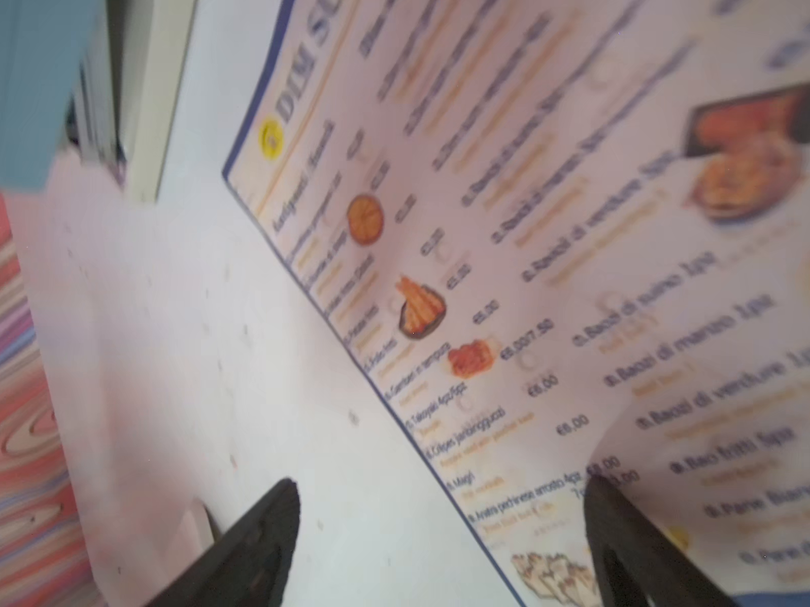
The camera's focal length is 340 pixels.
The horizontal and vertical correction to target the small menu at column 606, row 262 is 38 millimeters to the right and 59 millimeters up.
The approach-axis offset between the TCP and the small menu at column 606, row 262 is 15 millimeters.
